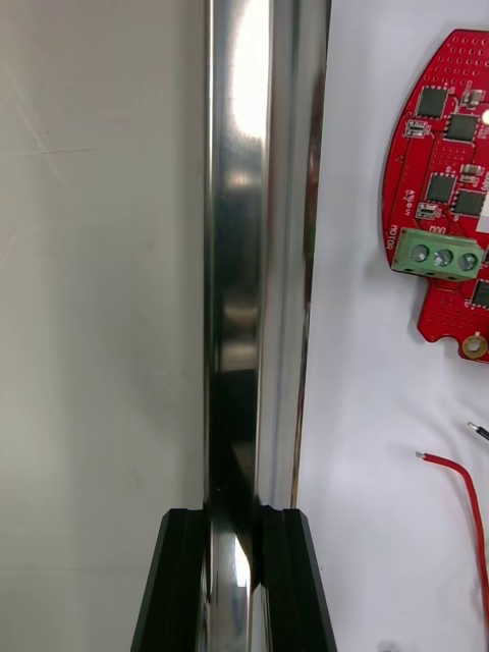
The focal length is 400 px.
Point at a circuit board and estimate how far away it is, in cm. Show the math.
Position in the image: (448, 205)
Edges: (435, 53), (435, 341)
Apparent size = 341 - 53 = 288 px
Physical size ~ 6.8 cm
Distance from the camera = focal length * physical size / apparent size = 400 * 6.8 / 288 = 9.4 cm
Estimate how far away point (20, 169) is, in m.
0.10
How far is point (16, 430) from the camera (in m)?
0.12
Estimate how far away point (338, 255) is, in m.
0.10
